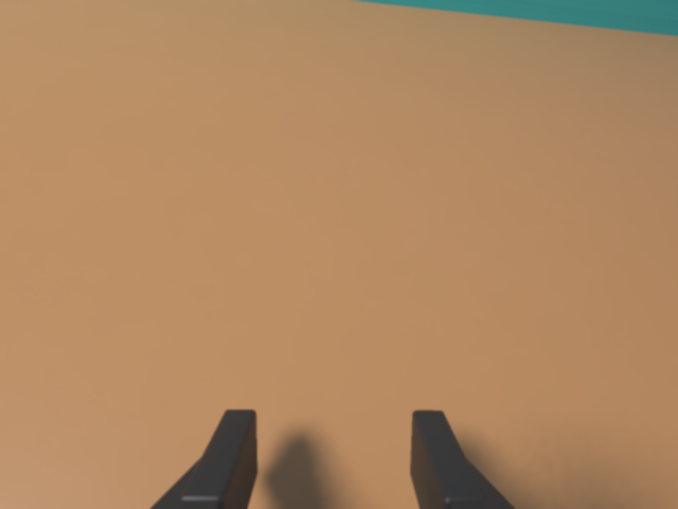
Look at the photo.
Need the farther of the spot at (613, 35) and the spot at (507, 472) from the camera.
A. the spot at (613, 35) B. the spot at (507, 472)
A
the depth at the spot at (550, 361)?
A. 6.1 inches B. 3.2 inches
A
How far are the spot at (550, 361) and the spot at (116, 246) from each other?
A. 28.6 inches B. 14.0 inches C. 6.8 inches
C
